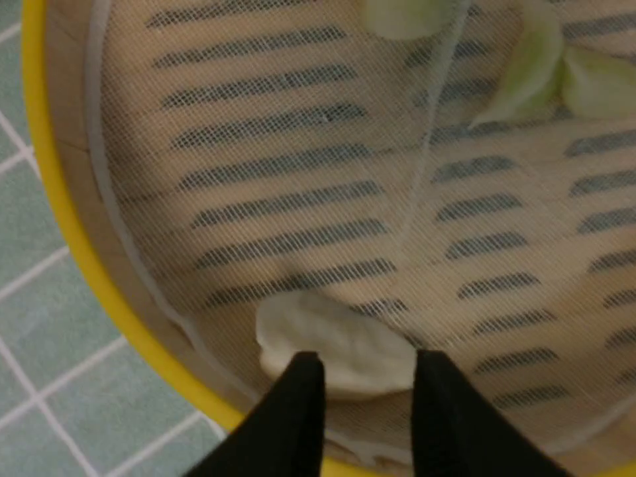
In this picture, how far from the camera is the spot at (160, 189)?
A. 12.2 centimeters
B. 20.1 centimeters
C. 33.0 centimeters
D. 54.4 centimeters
B.
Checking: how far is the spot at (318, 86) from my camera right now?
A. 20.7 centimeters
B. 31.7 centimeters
A.
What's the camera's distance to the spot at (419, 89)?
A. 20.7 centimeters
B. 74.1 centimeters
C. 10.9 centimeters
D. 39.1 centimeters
A.
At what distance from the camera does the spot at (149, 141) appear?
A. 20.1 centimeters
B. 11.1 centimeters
A.
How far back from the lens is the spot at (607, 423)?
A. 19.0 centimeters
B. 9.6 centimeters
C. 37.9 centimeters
A.
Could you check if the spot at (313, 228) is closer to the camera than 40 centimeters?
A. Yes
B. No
A.
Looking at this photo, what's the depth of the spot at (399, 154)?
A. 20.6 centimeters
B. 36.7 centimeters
A.
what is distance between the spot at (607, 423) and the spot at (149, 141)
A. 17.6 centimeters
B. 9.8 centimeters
A.
